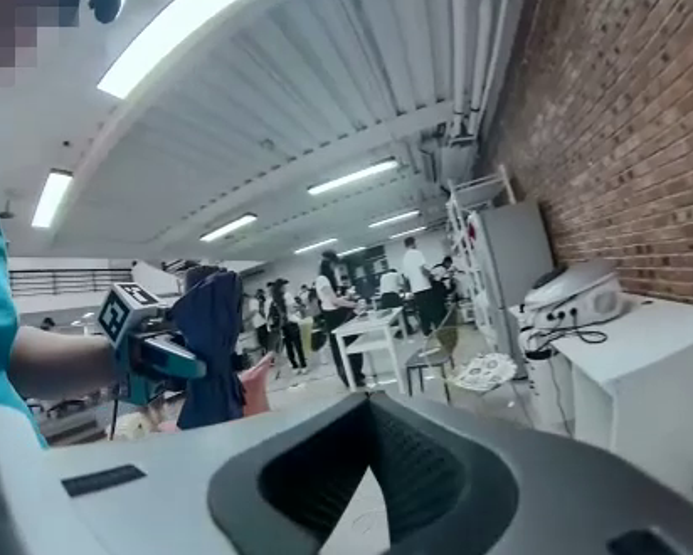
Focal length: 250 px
[request] Is the surface at (x=569, y=209) further back in the scene than the surface at (x=436, y=182)? (yes/no)
[reply] no
[request] Seen from the camera, which is farther off, the surface at (x=428, y=354) or the surface at (x=258, y=286)?
[reply] the surface at (x=258, y=286)
[request] Estimate depth: the surface at (x=332, y=374).
[reply] 3.56 m
[request] From the camera, how far is the surface at (x=350, y=327)?
[reply] 2.50 m
[request] What distance is the surface at (x=236, y=192) from the camera at?
[reply] 3.38 m
[request] Tell me how far it is between the surface at (x=428, y=354) and the surface at (x=569, y=209).
[reply] 1.57 m
